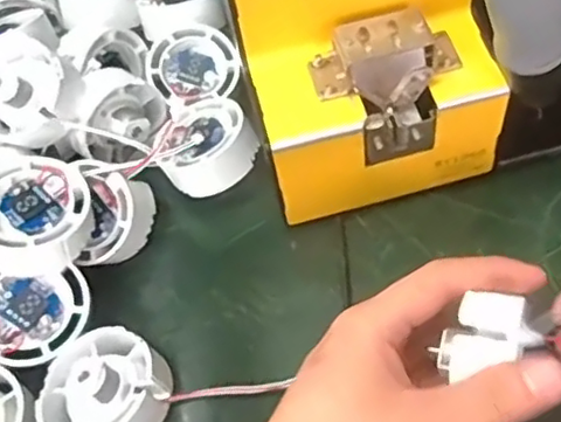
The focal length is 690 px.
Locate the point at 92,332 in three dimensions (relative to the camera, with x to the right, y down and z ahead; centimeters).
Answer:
(-8.8, 5.7, 35.3)

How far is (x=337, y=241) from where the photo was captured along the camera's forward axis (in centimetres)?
38.3

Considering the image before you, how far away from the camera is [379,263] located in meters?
0.37

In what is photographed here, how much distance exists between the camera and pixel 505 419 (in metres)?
0.24

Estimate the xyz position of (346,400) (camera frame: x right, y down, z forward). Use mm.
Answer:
(24, 65, 242)

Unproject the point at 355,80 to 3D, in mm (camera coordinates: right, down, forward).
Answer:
(37, -63, 327)

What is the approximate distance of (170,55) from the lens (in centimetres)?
42.3

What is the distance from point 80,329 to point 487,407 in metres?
0.20

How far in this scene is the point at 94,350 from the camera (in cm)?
35.1

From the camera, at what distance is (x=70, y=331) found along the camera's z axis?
1.173ft

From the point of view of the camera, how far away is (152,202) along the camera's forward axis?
38.6cm

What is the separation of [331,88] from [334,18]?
0.04 metres

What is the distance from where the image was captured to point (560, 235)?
36.8cm

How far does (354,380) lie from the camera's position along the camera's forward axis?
248 mm
